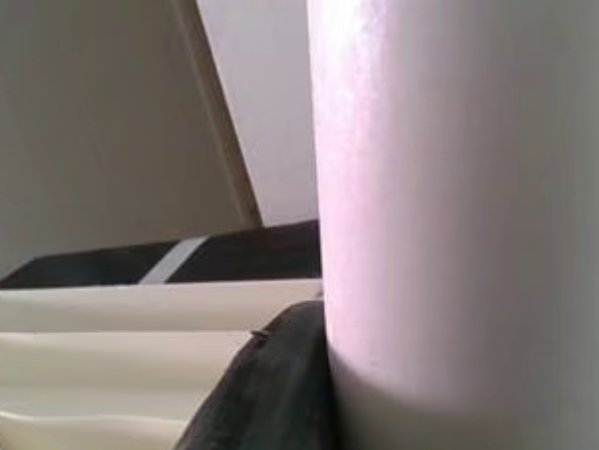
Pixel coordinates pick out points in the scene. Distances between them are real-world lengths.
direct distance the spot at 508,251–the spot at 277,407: 0.024 meters
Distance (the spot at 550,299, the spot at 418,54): 0.022 meters
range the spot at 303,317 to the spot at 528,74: 0.038 meters
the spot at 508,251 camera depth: 0.061 meters
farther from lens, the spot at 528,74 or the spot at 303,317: the spot at 303,317
